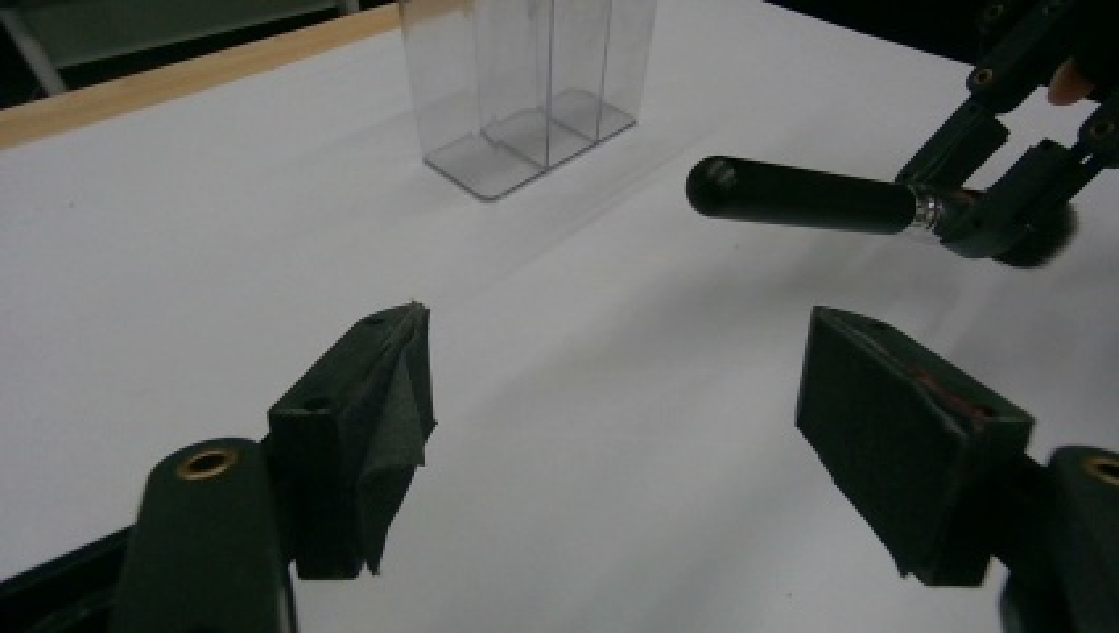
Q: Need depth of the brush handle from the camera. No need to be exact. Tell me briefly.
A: Close to 6 inches.
